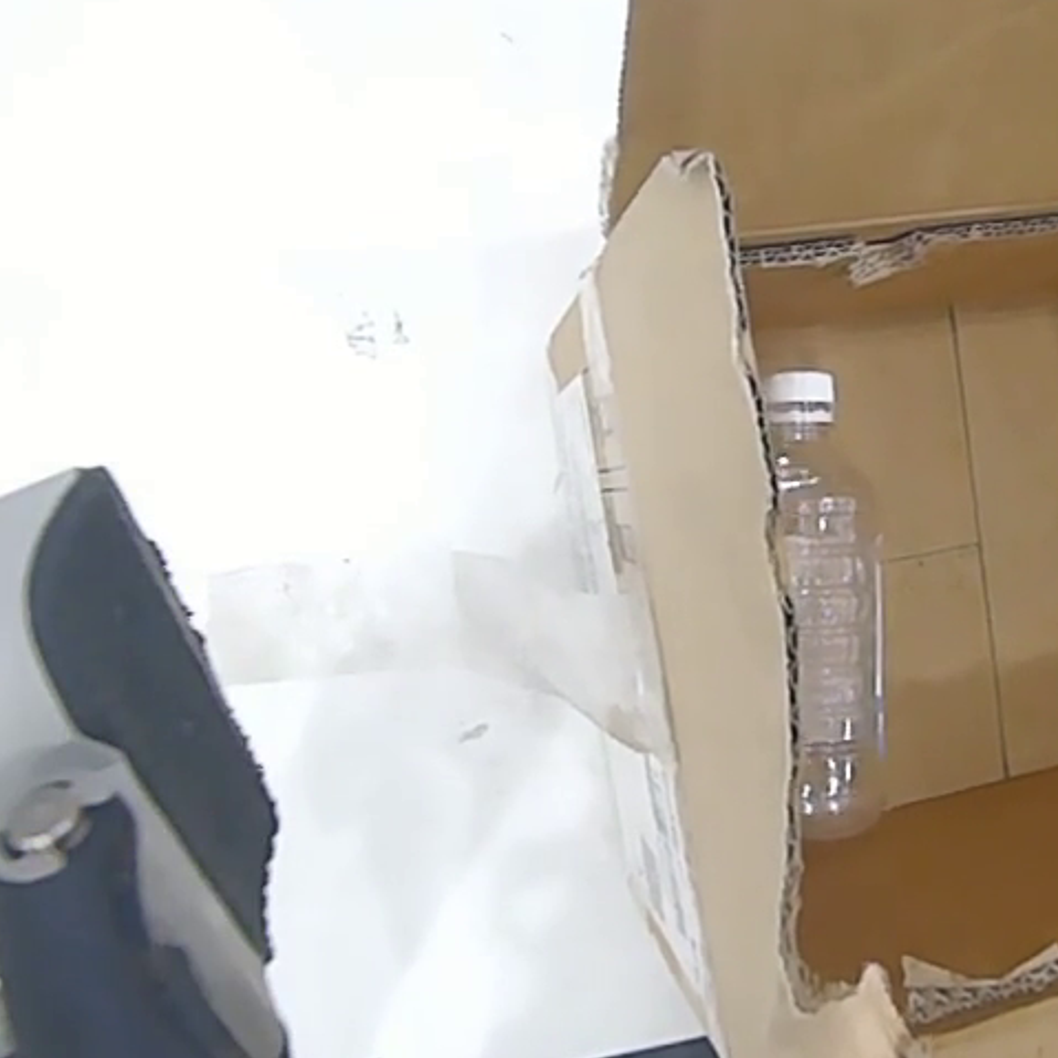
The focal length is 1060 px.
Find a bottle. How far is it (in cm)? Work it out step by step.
Location: (822, 524)
Edges: (811, 371), (850, 834)
Span in the image = √((850 − 811)² + (834 − 371)²) = 465 px
Physical span ≈ 19.1 cm
Depth = focal length × physical span / span in the image = 1060 × 19.1 / 465 = 43.5 cm
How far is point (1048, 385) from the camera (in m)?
0.492
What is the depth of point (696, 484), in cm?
18.5
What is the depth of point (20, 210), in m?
0.393
